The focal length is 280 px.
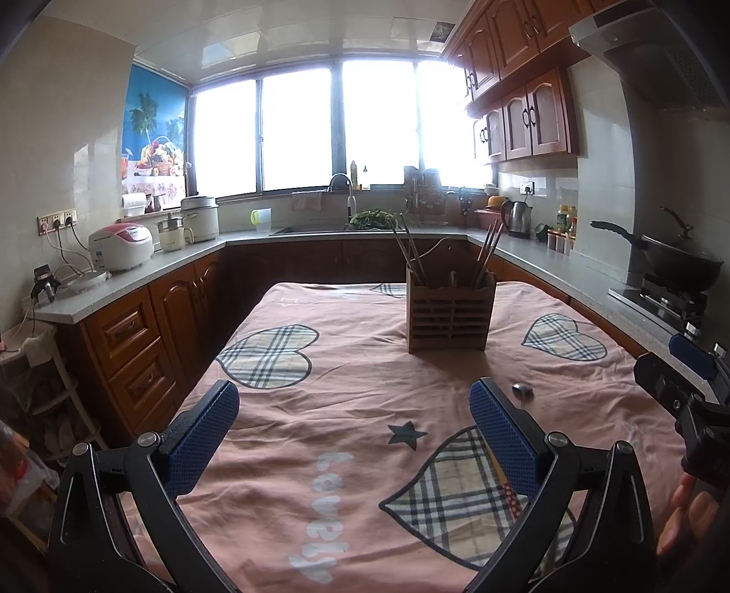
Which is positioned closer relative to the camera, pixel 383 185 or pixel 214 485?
pixel 214 485

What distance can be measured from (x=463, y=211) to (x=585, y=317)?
1.397 m

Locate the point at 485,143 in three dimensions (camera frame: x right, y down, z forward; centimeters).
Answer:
(91.1, -105.4, 154.2)

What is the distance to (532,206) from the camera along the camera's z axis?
4.934ft

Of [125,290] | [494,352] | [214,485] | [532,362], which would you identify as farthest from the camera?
[125,290]

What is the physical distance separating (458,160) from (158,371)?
242.9 cm

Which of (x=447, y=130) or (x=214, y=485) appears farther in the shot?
(x=447, y=130)

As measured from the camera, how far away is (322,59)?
168.4 centimetres

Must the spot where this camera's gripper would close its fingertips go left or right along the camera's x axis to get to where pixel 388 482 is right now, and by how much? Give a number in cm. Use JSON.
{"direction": "right", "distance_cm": 3.6}

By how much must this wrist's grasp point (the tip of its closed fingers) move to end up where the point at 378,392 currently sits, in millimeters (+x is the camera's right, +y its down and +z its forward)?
(37, 90, 231)

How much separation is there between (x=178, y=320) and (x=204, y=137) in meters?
1.850

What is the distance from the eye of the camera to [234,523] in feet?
0.570

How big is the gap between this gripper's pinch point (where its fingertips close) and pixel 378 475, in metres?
0.178

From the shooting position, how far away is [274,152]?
6.698ft

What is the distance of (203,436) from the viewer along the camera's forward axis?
0.076m

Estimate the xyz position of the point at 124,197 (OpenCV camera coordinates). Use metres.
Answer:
(-1.350, -0.608, 1.190)

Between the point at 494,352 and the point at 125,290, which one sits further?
the point at 125,290

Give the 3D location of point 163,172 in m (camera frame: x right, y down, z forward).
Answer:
(-1.464, -0.986, 1.669)

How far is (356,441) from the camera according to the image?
280 mm

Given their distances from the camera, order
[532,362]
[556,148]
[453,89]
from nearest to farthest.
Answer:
[532,362]
[556,148]
[453,89]

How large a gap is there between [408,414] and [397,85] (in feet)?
7.960

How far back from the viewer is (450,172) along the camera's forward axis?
2.015m

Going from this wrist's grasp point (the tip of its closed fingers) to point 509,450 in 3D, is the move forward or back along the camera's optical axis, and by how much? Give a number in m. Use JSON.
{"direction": "back", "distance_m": 0.060}

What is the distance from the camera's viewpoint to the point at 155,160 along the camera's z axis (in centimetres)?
154.8

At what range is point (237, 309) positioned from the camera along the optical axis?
1.669 metres

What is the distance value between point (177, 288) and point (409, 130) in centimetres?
199.0

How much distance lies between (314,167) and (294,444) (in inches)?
86.09
